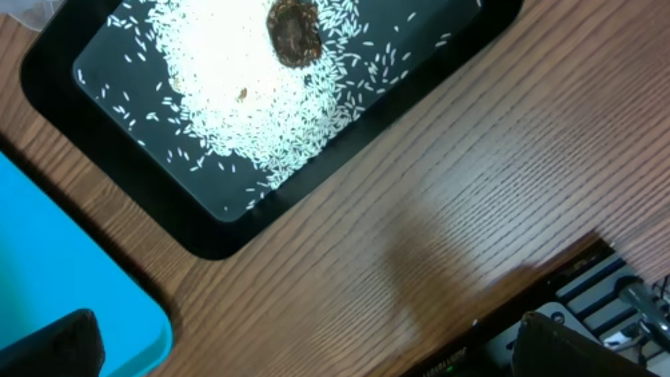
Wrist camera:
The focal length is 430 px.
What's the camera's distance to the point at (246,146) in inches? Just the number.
12.4

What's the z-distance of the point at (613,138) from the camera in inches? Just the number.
12.1

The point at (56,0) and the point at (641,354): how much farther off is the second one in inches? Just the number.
3.0

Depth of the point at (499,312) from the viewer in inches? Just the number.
13.5

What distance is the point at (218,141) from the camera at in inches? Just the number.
12.4

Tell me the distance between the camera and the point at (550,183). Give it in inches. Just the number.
12.7

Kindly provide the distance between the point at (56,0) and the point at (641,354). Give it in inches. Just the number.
19.7

